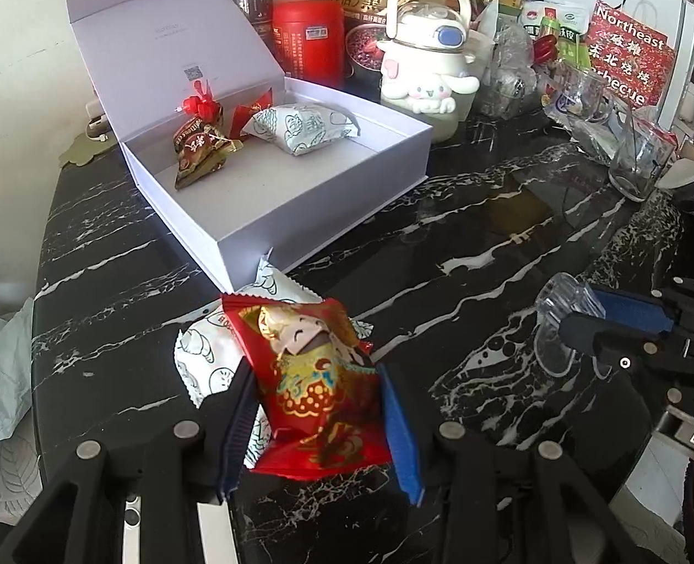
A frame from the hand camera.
Please tell me the depth of the white patterned packet near [302, 128] as seen from the camera.
A) 1.9 inches
B) 6.4 inches
C) 3.5 inches
D) 11.8 inches
D) 11.8 inches
Please tell me the depth of the white cartoon kettle near [427, 76] as seen from the camera.
A) 11.3 inches
B) 6.1 inches
A) 11.3 inches
Please tell me the depth of the open lilac gift box near [308, 198] as seen from the camera.
A) 8.4 inches
B) 4.0 inches
C) 18.0 inches
A) 8.4 inches
Please tell me the depth of the red snack packet near [314, 379] as seen from the camera.
A) 3.9 inches
B) 8.1 inches
C) 1.8 inches
A) 3.9 inches
Please tell me the depth of the black marble table near [120, 318] as seen from the camera.
A) 26.1 inches
B) 8.4 inches
C) 4.7 inches
D) 14.8 inches
B) 8.4 inches
Please tell me the depth of the red tin near [308, 39] as seen from the camera.
A) 14.3 inches
B) 31.2 inches
A) 14.3 inches
Identify whichever of the spot at [201, 184] and the spot at [518, 356] lies farther from the camera.
A) the spot at [518, 356]
B) the spot at [201, 184]
B) the spot at [201, 184]
Estimate the camera's range to the spot at [115, 147].
A) 33.1 inches
B) 15.1 inches
C) 72.4 inches
D) 6.9 inches
B) 15.1 inches
